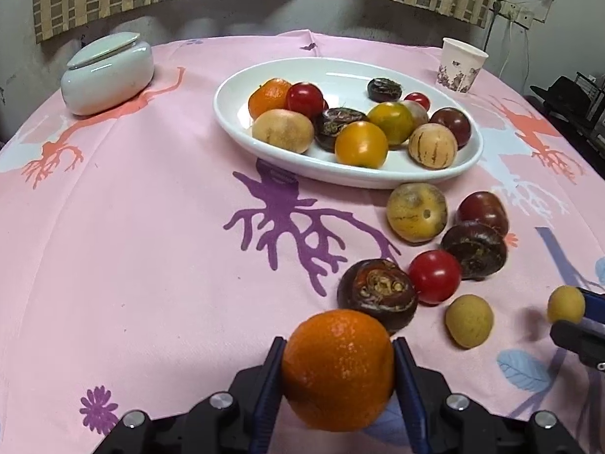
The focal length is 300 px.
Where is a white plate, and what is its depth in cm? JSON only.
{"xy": [342, 81], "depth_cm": 31.8}
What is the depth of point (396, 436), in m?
0.13
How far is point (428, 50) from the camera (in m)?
0.52
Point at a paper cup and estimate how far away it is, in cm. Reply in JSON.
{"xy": [460, 61], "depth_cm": 33.6}
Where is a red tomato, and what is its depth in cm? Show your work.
Position in the image: (435, 270)
Endpoints: (426, 251), (446, 299)
Apparent size = √((446 − 426)² + (299 − 251)²) = 52 px
Real size ≈ 2.9 cm
Distance = focal length × real size / apparent size = 300 × 2.9 / 52 = 16.7 cm
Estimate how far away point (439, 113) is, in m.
0.24
